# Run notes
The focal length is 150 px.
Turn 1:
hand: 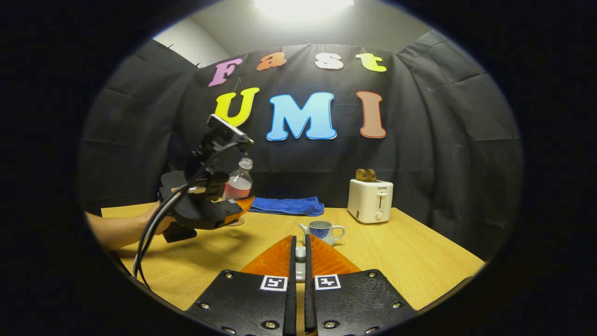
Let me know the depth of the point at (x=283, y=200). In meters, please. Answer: 0.714 m
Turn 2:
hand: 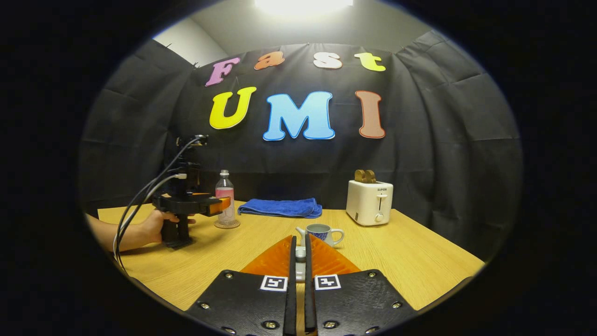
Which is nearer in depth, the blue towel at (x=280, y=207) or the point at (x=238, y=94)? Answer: the blue towel at (x=280, y=207)
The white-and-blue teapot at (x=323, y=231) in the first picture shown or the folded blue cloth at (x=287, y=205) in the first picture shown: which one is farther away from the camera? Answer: the folded blue cloth
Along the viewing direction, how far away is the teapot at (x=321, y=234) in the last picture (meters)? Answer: 0.294 m
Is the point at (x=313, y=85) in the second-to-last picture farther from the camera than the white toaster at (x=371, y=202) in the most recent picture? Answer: yes
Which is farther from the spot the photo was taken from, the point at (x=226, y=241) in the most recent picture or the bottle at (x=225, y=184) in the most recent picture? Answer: the bottle at (x=225, y=184) in the most recent picture
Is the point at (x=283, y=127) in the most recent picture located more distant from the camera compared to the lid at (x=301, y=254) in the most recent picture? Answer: yes
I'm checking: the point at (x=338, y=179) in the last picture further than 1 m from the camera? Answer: no
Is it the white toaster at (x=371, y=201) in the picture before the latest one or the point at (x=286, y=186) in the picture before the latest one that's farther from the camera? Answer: the point at (x=286, y=186) in the picture before the latest one
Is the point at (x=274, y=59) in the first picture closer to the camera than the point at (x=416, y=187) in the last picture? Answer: no
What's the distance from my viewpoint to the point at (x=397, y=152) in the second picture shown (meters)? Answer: 0.658 m
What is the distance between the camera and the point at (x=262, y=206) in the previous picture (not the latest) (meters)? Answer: 0.612 m
